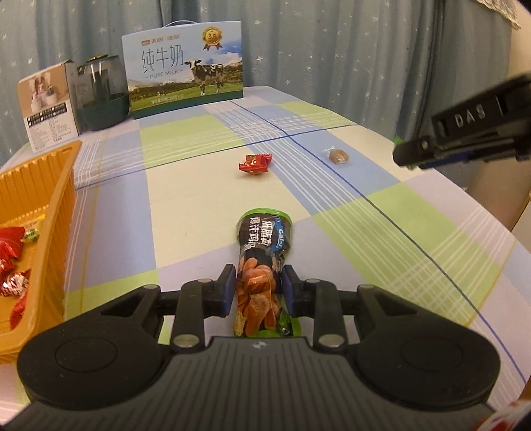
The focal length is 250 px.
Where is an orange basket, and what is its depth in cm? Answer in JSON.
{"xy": [48, 174], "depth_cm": 23.3}
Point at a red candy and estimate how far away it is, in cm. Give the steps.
Position in the image: (255, 163)
Edge pixels: (239, 164), (268, 164)
Apparent size = 268 - 239 = 29 px
True size ≈ 3.4 cm
Depth = focal length · true size / apparent size = 250 · 3.4 / 29 = 29.3 cm
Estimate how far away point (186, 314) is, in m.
0.073
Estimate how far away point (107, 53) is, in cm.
55.6
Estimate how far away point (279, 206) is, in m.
0.246
